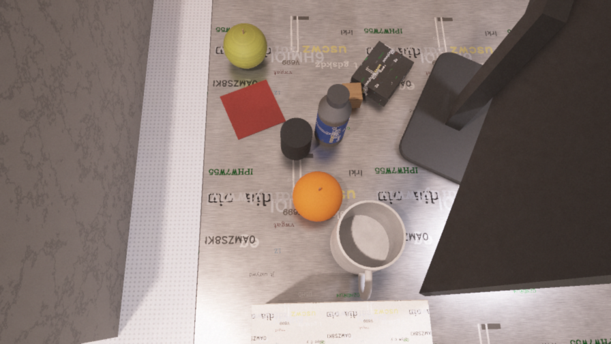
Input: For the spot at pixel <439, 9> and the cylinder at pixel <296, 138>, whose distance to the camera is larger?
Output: the spot at pixel <439, 9>
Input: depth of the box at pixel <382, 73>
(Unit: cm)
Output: about 67.8cm
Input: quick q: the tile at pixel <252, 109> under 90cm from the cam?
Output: yep
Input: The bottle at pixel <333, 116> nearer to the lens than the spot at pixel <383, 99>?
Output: yep
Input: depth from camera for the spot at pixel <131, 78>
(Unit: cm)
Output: about 130.4cm
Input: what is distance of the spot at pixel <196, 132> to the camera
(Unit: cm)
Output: about 138.5cm
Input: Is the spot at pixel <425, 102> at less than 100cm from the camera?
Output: yep
